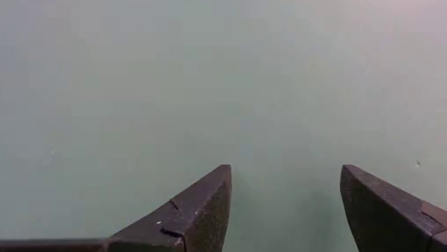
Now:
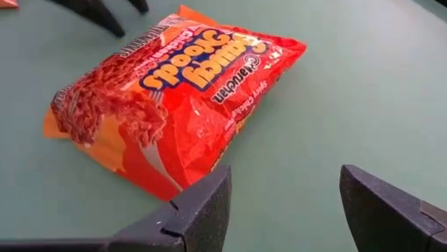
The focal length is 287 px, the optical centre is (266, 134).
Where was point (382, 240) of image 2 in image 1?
on the gripper
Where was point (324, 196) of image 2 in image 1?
[312, 20]
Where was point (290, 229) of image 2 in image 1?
[272, 56]
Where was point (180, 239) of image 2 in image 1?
on the gripper
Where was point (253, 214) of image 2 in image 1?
[227, 44]
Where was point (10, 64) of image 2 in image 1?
out of view
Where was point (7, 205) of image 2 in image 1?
out of view
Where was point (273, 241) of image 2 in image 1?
[252, 69]
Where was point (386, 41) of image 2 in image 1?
out of view
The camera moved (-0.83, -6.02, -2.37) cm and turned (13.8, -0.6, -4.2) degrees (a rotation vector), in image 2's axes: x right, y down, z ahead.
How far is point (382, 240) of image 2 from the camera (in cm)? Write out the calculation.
In image 1: it moves with the camera, so can't triangulate
Depth ≈ 7.9 cm
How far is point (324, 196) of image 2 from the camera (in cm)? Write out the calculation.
In image 1: (312, 20)
Lens distortion: small
With the camera's turn undone = (312, 20) rotated by (-13.8, 0.6, 4.2) degrees = (318, 98)
Shift in y = 98 - 196 = -98 px
Pixels from centre = 98 - 134 = -36 px
Depth = (focal length × move down - pixels from centre × move ahead) / shift = (287 × (-6.02) - (-36) × (-2.37)) / (-98) = (-1727.74 - 85.32) / (-98) = -1813.06 / (-98) = 18.5 cm
